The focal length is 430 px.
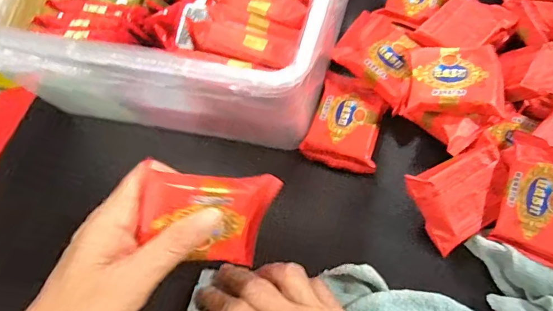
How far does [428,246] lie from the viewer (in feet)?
1.127

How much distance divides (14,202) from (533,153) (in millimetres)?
439

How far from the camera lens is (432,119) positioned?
35.0 cm

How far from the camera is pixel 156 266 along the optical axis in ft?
0.891

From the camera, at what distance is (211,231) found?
0.964 ft

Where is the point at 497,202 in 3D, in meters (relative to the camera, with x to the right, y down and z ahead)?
(0.170, 0.036, 0.309)

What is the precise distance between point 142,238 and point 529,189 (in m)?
0.262

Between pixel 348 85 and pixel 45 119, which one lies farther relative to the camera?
pixel 45 119

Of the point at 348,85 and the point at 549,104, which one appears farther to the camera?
the point at 348,85

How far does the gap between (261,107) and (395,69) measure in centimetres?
13.1

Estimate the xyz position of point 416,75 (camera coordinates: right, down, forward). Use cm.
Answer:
(11.7, -6.7, 34.3)

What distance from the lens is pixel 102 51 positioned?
0.997ft

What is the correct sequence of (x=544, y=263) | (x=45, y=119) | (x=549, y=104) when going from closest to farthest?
(x=544, y=263), (x=549, y=104), (x=45, y=119)

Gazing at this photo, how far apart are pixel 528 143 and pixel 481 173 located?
1.66 inches

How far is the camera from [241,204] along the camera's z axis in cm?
30.4

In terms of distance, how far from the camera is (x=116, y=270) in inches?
10.42

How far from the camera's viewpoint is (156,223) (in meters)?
0.284

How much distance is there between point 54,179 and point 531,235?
422mm

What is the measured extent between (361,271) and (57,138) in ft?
1.026

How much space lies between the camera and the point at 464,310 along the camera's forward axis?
29.9 cm

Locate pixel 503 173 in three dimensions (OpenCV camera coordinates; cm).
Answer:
(17.6, 1.4, 30.9)

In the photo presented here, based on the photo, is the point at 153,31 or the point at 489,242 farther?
the point at 153,31

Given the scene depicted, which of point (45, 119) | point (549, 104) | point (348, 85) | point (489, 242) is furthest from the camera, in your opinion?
point (45, 119)
